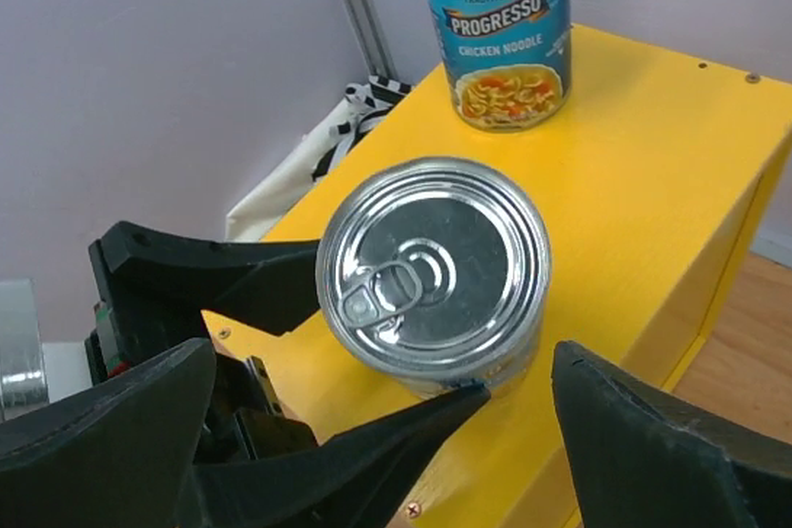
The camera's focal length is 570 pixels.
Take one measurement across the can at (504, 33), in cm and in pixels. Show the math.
True size ~ 7.9 cm
Edges: (438, 33), (568, 33)
Apparent size = 568 - 438 = 130 px
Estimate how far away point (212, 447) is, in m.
0.213
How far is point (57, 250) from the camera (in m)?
0.694
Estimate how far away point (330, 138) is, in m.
0.884
